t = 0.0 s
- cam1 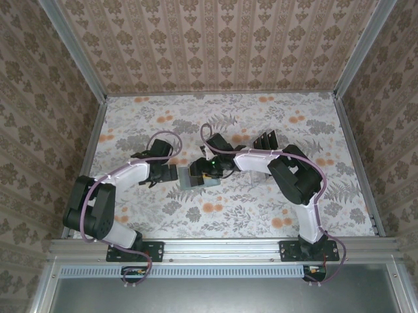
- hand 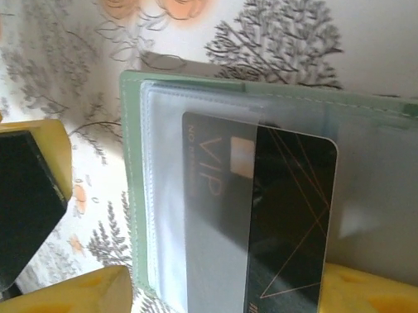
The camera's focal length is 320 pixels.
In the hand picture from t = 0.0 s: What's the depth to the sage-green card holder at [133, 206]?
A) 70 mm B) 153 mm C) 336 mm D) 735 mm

B

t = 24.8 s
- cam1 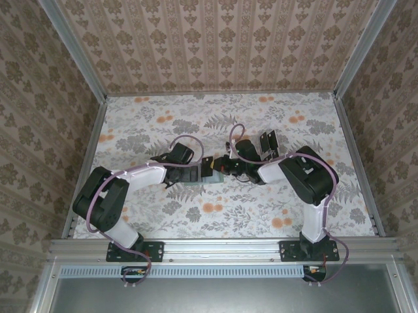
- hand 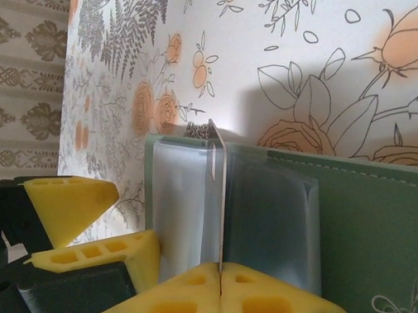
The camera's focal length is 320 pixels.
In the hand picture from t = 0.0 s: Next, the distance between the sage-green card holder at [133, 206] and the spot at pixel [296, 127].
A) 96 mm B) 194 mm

A

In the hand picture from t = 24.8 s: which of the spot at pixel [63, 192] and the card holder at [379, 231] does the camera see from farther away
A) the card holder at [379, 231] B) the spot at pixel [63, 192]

B

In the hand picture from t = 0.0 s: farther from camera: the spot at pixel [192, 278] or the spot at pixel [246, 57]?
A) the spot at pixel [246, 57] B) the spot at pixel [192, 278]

B

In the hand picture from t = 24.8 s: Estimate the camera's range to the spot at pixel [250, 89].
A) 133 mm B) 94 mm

A

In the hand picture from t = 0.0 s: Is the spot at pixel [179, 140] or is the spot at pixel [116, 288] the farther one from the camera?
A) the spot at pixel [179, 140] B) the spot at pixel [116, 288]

A

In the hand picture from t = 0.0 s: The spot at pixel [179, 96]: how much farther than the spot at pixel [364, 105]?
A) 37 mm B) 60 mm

A

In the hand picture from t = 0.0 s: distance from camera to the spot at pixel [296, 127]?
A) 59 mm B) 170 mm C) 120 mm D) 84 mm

D

